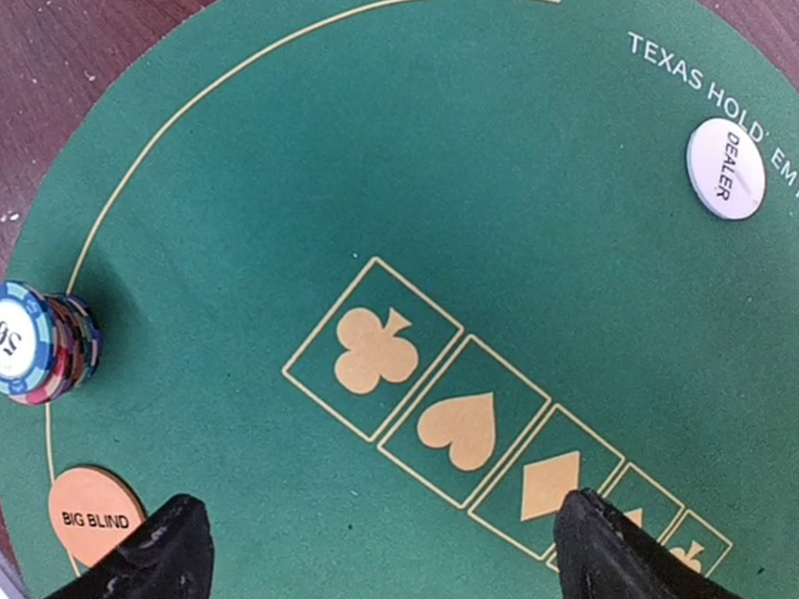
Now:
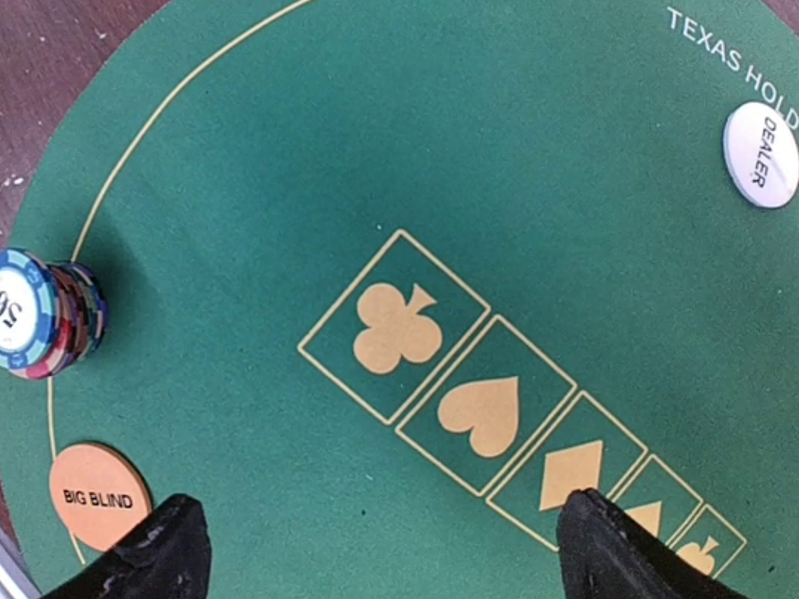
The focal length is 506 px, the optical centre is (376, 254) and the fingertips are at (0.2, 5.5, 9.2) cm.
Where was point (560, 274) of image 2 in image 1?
[529, 294]
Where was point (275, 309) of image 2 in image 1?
[260, 335]
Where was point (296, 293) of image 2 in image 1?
[279, 319]
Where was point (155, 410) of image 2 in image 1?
[148, 434]
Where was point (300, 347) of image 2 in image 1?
[284, 370]
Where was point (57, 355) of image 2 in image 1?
[55, 381]
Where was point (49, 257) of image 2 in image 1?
[46, 290]
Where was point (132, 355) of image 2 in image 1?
[126, 382]
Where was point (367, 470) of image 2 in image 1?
[352, 486]
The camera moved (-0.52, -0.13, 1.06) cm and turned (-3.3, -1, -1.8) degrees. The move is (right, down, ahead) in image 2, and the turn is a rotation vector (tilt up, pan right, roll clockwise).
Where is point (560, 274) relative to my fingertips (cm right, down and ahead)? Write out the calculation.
Match in image 1: (529, 294)
Lens distortion: too large to triangulate
Depth by eye ≈ 17.4 cm
Right of the camera ≈ 6.6 cm
Down from the camera ≈ 0.7 cm
From the fingertips = (right, down, depth) - fingertips = (6.6, 0.7, 17.4) - (0.2, 5.5, 9.2) = (6.4, -4.8, 8.2) cm
Between the fingers? no
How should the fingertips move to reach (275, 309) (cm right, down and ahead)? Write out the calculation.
Match in image 1: (260, 335)
Lens distortion: small
Corrected for the turn = (260, 335) rotated by (3.3, 1, 1.8) degrees = (268, 302)
Disparity in x = 268 - 275 = -7 px, too small to triangulate
Depth by eye ≈ 17.3 cm
Right of the camera = (x - centre x) · depth / focal length = (275 - 376) · 17.3 / 506 = -3.5 cm
Down from the camera = (y - centre y) · depth / focal length = (309 - 254) · 17.3 / 506 = 1.9 cm
From the fingertips = (right, down, depth) - fingertips = (-3.5, 1.9, 17.3) - (0.2, 5.5, 9.2) = (-3.7, -3.6, 8.1) cm
Between the fingers? no
